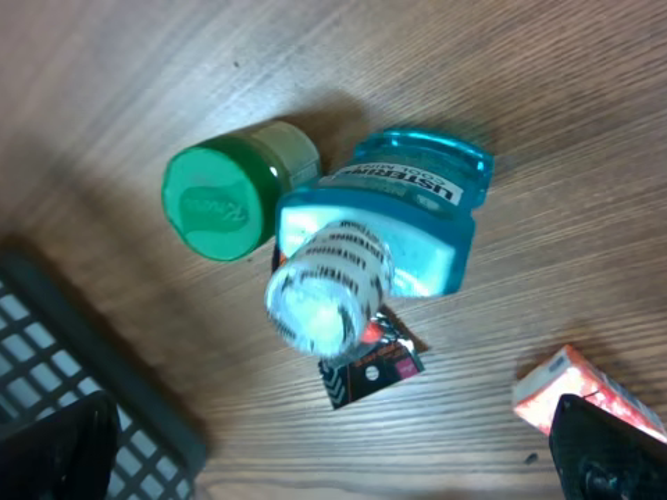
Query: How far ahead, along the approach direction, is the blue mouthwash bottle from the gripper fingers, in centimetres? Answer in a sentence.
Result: The gripper's remaining advance to be level with the blue mouthwash bottle is 7.3cm.
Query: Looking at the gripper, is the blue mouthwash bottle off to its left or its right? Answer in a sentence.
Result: Relative to the end effector, the blue mouthwash bottle falls on the right.
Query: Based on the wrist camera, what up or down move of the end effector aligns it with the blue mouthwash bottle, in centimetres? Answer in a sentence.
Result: On the wrist cam picture, the blue mouthwash bottle is away from where the fingers aim, vertically, by 1.5cm up.
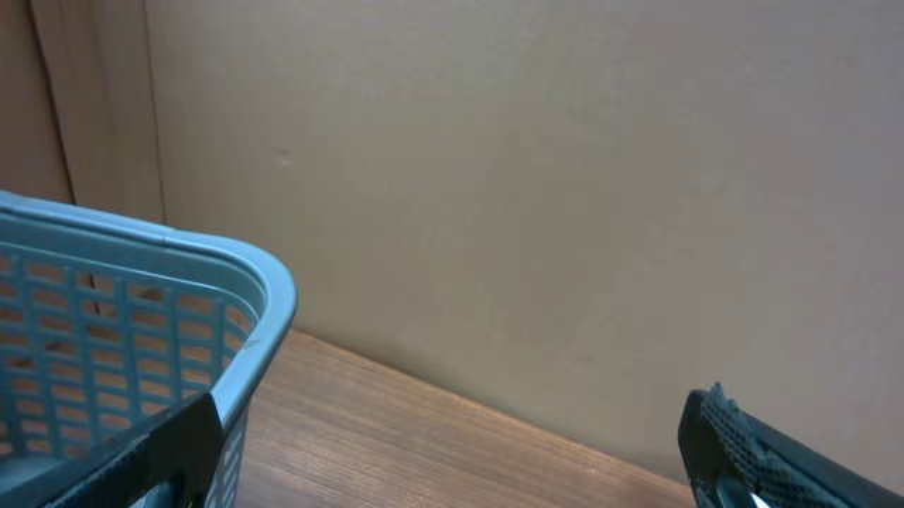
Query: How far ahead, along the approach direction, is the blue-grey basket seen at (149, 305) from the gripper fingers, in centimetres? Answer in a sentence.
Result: The gripper's remaining advance to be level with the blue-grey basket is 20.6cm.
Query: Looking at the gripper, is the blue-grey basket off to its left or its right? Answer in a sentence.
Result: Relative to the end effector, the blue-grey basket falls on the left.
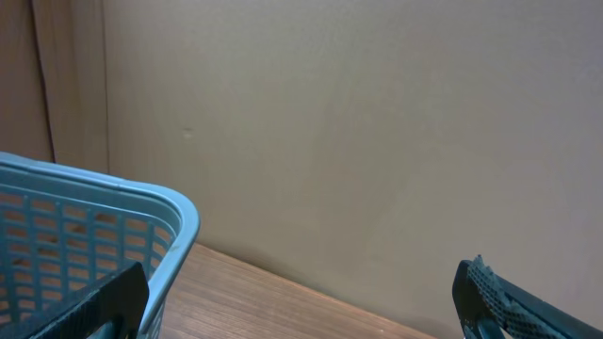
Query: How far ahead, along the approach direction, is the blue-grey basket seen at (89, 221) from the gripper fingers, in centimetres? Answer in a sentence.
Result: The gripper's remaining advance to be level with the blue-grey basket is 22.0cm.
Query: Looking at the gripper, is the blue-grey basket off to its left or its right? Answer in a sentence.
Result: Relative to the end effector, the blue-grey basket falls on the left.
